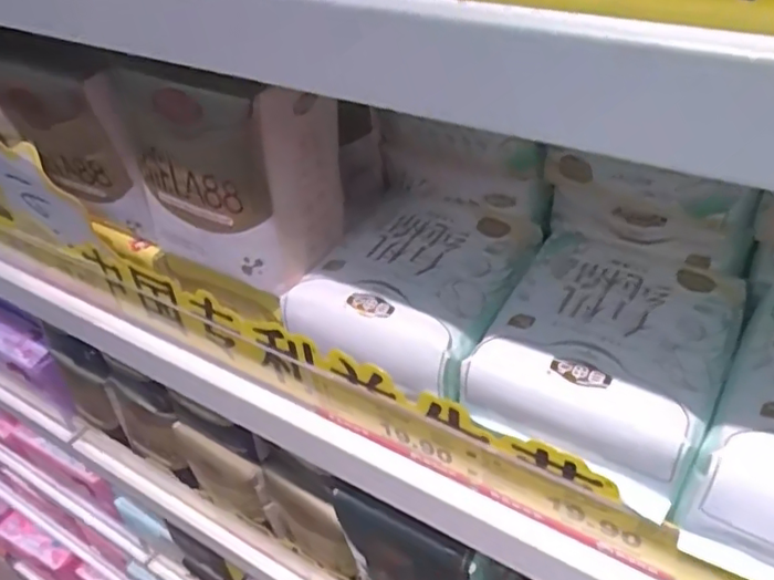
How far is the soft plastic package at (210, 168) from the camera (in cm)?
32.7
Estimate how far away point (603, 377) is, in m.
0.28
